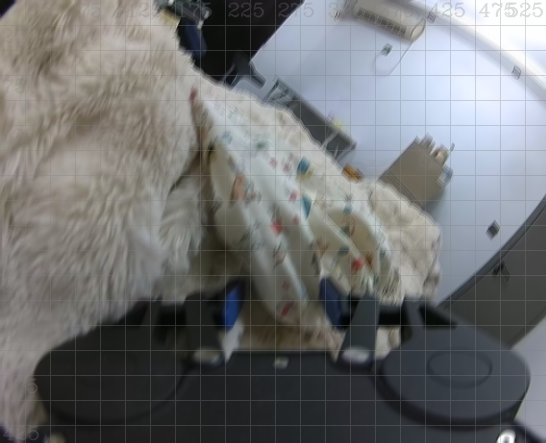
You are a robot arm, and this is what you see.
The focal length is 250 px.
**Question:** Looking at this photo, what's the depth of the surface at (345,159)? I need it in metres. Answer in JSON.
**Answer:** {"answer_m": 2.21}

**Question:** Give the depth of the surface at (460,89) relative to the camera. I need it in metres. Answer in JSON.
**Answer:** {"answer_m": 1.58}

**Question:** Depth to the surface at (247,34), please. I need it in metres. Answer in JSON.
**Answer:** {"answer_m": 1.79}

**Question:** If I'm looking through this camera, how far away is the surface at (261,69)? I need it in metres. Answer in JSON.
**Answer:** {"answer_m": 2.33}

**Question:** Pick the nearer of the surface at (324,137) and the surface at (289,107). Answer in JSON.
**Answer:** {"answer": "surface at (324,137)"}

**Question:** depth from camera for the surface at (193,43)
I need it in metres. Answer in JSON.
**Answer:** {"answer_m": 0.29}

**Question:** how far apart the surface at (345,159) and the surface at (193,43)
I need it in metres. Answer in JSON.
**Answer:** {"answer_m": 2.07}

